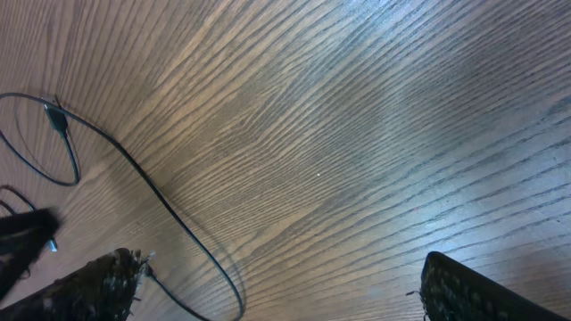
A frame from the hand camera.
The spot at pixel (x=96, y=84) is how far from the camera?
About 0.289 meters.
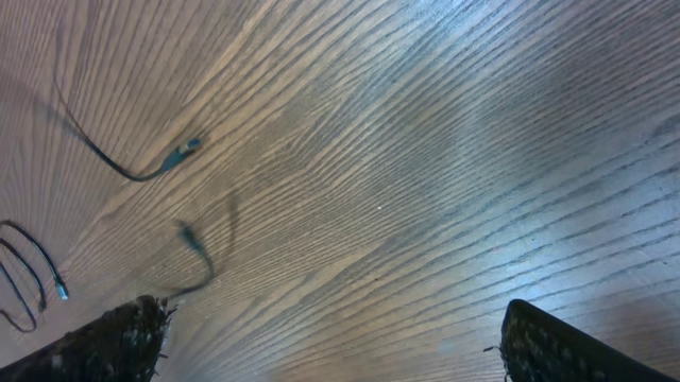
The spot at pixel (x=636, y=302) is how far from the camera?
About 0.183 meters.
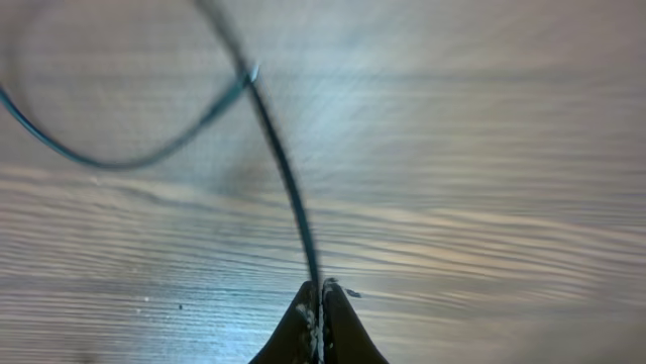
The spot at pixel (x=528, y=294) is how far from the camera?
About 0.277 meters.
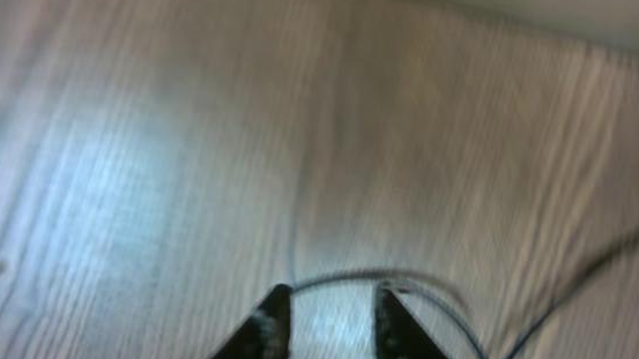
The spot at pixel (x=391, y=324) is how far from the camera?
About 0.072 meters.
